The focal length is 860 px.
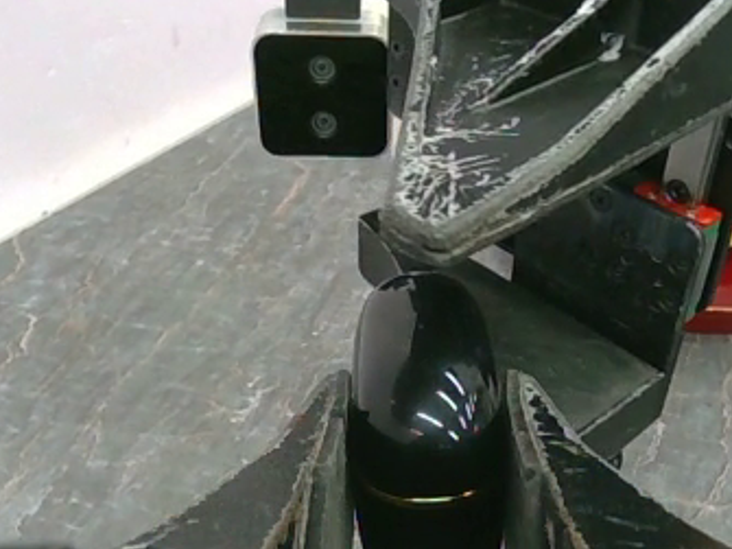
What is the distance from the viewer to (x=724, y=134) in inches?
6.86

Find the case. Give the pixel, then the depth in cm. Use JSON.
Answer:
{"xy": [422, 364], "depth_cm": 12.3}

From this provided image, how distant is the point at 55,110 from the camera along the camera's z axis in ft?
2.491

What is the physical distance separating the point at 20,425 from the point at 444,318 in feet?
1.530

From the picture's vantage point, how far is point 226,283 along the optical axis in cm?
63.8

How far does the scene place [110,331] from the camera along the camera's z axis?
23.75 inches

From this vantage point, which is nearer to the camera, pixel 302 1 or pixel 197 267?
pixel 302 1

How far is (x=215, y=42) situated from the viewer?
0.885 meters

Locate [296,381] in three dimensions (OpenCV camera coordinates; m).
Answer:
(-0.043, 0.067, 0.544)

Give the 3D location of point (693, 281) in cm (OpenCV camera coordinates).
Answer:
(7.2, 0.1, 18.2)

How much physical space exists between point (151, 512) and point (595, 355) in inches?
13.24

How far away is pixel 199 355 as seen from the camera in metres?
0.573

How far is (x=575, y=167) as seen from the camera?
13.3 cm

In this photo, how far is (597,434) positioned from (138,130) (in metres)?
0.726

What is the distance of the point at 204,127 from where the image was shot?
0.862 meters

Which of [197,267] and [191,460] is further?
[197,267]

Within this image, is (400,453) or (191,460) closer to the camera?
(400,453)

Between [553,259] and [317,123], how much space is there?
97 mm
